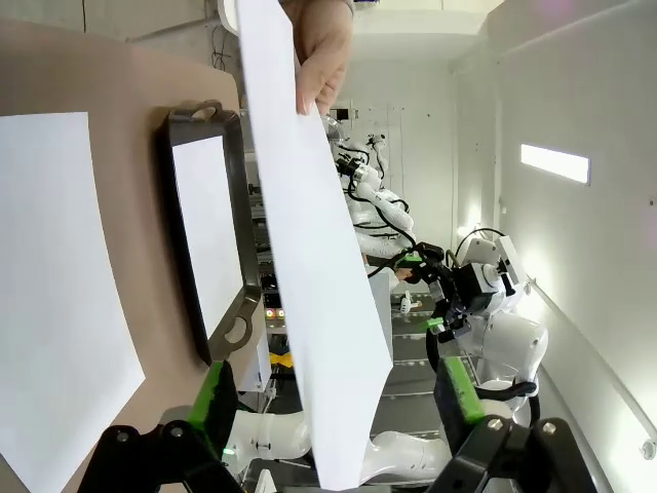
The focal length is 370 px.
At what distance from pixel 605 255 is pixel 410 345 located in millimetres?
3379

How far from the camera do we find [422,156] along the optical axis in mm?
4250

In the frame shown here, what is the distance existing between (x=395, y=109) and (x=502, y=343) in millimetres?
3976

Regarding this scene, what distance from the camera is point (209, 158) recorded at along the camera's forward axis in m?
0.582

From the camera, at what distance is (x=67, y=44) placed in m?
0.240

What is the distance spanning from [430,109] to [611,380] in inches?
135.68

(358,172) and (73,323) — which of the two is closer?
(73,323)

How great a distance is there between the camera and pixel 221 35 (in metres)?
2.515

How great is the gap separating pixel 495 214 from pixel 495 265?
3240 mm

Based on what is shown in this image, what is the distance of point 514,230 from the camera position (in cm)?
305.0

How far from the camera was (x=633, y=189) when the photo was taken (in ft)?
4.804

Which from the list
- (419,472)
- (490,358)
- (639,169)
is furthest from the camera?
(639,169)

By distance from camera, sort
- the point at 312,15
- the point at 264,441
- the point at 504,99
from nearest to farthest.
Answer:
the point at 312,15 → the point at 264,441 → the point at 504,99

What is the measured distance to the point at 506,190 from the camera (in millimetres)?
3127

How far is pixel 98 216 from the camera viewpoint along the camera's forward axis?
0.315m

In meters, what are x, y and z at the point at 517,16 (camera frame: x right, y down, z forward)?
(1.494, -1.835, 2.218)

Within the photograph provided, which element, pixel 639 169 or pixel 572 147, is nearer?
pixel 639 169

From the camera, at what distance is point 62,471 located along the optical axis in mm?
217

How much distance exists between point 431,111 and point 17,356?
447.3cm

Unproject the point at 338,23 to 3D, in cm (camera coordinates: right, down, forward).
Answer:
(0.9, -17.2, 24.4)

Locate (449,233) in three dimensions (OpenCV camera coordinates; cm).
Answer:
(155.0, -22.9, 453.8)

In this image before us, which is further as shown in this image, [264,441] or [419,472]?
[419,472]

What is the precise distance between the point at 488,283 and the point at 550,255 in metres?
2.432
